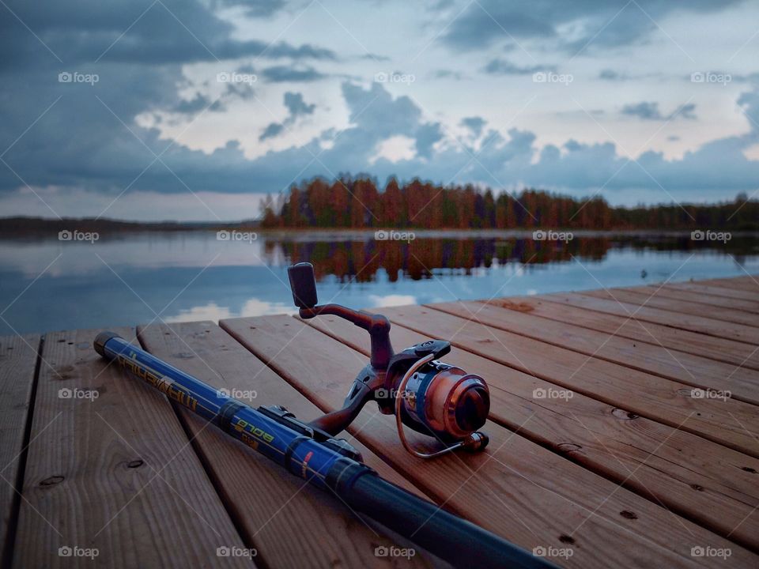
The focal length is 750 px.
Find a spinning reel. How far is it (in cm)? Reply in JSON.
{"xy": [402, 381], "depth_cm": 42.7}
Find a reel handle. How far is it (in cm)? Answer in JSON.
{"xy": [303, 284], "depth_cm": 45.9}
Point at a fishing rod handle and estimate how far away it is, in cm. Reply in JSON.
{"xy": [234, 412], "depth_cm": 44.5}
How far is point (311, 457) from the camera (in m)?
0.39
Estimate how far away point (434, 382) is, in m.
0.42
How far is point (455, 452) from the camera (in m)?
0.45
